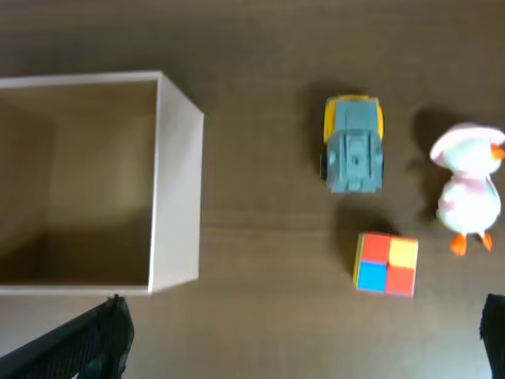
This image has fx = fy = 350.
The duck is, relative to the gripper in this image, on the right.
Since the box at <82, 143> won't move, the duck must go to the left in the image to meet it.
